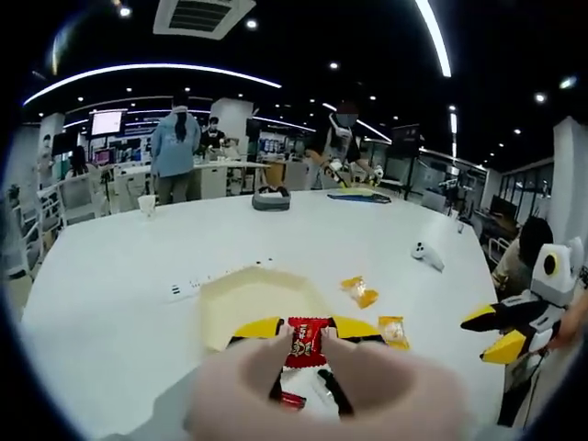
I need the actual distance from the red-wrapped candy at 304,341 to the surface at 202,319, not the on-screen one. Answer in inches. Roughly is fine. Write numbers in words. Eight inches.
I need the actual distance from the cream hexagonal tray at 252,296 to the surface at 457,282, not the on-screen one. Answer in inches. Roughly is fine. Write numbers in words. Twenty-two inches.
I need the actual distance from the surface at 321,159 to the surface at 179,141, not the on-screen one. Answer in inches. Roughly is fine. Write numbers in words. Fifty-two inches.
I need the actual distance from the surface at 403,213 to the surface at 466,205, not the on-screen one. Answer in inches. Roughly is fine. Write numbers in words. One hundred sixty-seven inches.
Which is closest to the camera between the red-wrapped candy at 304,341 and the cream hexagonal tray at 252,296? The red-wrapped candy.
I want to know how far the surface at 403,213 is from the camera. Answer in inches. Roughly is fine. Write numbers in words. Forty-four inches.
depth check: the surface at 321,159 vs the surface at 457,282, which is farther The surface at 321,159.
